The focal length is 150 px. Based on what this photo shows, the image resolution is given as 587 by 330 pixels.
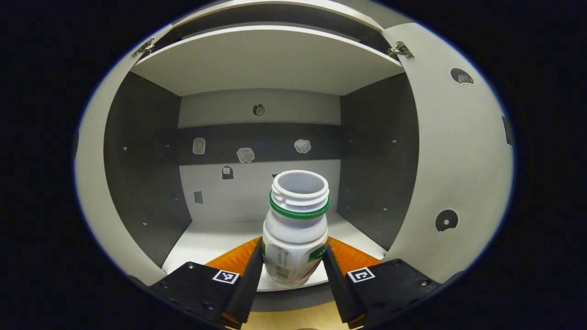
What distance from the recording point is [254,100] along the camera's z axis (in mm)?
367

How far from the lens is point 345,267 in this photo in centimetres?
7.2

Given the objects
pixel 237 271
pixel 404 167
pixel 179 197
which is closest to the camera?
pixel 237 271

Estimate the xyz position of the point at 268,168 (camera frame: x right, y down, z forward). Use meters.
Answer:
(-0.068, 0.006, 0.412)

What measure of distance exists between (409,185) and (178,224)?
1.822 feet

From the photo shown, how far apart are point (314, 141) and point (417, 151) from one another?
290mm

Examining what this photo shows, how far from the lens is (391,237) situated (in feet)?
0.77

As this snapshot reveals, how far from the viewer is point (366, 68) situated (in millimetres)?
212

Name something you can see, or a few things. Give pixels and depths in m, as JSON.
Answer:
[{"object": "white bottle", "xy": [297, 229], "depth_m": 0.081}]

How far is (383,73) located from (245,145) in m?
0.41

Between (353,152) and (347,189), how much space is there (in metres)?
0.13

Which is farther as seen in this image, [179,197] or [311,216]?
[179,197]

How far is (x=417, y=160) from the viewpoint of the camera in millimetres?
187

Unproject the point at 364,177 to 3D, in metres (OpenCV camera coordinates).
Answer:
(0.187, 0.030, 0.346)

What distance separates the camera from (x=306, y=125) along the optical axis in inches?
16.20

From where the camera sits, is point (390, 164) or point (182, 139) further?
point (182, 139)

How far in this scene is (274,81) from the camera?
12.73 inches

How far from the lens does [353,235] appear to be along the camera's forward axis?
1.117 ft
